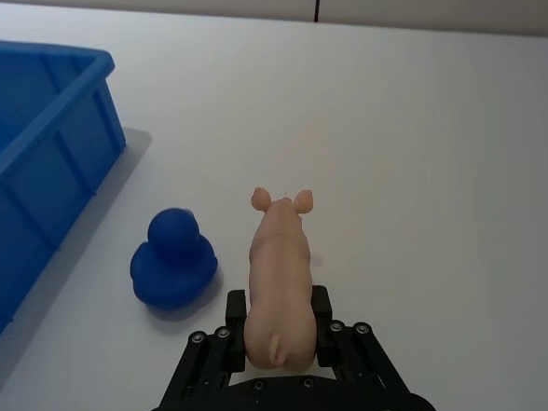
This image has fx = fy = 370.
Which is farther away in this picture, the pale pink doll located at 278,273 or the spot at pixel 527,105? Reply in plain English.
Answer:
Ranking the pale pink doll located at 278,273 and the spot at pixel 527,105 by depth, the farther comes out as the spot at pixel 527,105.
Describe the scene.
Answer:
A toy pig sits between the black fingers of a gripper, facing away from the camera. To its left is a rounded blue toy, with part of a blue bin beyond it. Everything rests on a plain white surface.
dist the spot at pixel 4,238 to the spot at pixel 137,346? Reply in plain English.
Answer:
The direct distance between the spot at pixel 4,238 and the spot at pixel 137,346 works out to 85 millimeters.
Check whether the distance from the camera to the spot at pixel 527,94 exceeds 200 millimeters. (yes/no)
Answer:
Yes
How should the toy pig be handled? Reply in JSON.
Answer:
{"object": "toy pig", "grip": "hold both sides of the body", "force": "gentle but firm", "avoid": "pulling on the ears or tail"}
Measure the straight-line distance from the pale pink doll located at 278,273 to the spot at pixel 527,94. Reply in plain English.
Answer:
From the pale pink doll located at 278,273 to the spot at pixel 527,94 it is 326 millimeters.
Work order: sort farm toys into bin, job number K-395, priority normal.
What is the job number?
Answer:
The job number is K-395.
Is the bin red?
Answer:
No, it's blue.
